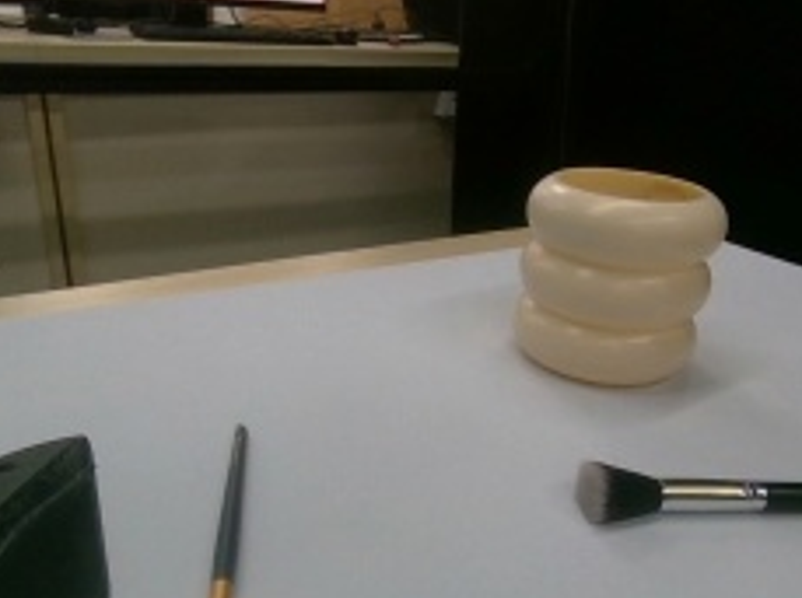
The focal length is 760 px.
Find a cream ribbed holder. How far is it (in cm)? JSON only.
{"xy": [628, 229], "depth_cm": 36.1}
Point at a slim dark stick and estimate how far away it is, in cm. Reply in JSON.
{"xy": [225, 550], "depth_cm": 26.0}
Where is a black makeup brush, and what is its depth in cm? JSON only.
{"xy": [618, 494], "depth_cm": 29.3}
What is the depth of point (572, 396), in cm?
39.5
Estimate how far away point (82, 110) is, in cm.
141.0
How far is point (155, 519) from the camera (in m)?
0.283
